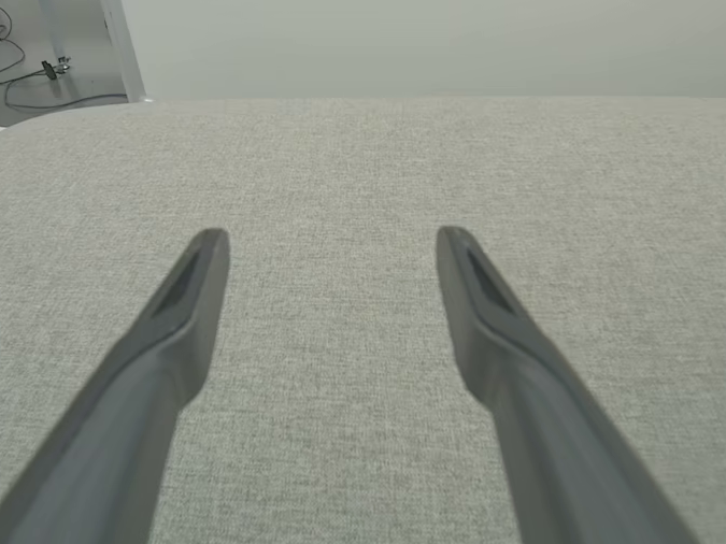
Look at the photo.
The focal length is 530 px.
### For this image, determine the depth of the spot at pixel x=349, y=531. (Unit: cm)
17.7 cm

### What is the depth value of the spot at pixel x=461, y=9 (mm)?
572 mm

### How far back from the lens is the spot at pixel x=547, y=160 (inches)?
12.8 in

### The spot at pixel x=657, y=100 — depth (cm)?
41.4 cm

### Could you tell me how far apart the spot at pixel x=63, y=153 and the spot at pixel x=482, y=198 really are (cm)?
29.1 cm

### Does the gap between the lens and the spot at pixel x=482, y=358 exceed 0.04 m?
yes

